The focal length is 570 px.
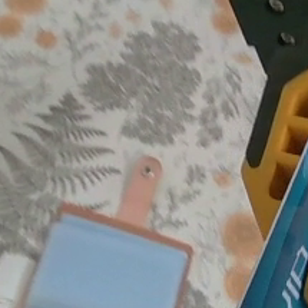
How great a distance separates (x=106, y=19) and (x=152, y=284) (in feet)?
0.90

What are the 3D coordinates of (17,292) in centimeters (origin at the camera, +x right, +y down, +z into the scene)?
(-9.1, 9.3, 38.6)

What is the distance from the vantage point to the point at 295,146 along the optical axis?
0.531ft

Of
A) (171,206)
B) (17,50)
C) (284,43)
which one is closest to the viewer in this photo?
(284,43)

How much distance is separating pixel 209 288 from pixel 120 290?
2.74 inches

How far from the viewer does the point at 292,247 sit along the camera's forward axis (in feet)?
0.45

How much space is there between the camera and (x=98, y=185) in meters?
0.44

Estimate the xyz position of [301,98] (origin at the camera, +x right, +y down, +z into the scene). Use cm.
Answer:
(4.2, -1.6, 15.9)

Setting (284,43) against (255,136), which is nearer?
(255,136)

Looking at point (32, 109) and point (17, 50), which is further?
point (17, 50)

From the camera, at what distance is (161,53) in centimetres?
53.7

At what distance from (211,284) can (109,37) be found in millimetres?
252

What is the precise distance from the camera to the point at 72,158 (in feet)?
1.48

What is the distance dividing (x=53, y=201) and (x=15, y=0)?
22.1 cm

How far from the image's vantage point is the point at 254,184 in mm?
159

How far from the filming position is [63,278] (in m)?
0.38

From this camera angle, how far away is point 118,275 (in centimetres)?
38.9

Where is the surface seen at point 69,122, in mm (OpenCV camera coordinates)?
(-70, -27, 470)

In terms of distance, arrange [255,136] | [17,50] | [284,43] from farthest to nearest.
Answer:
[17,50] → [284,43] → [255,136]

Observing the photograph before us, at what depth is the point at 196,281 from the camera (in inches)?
16.41

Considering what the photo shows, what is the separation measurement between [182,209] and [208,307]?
0.255ft

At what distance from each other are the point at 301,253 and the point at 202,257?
29.2cm

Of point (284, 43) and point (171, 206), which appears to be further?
point (171, 206)
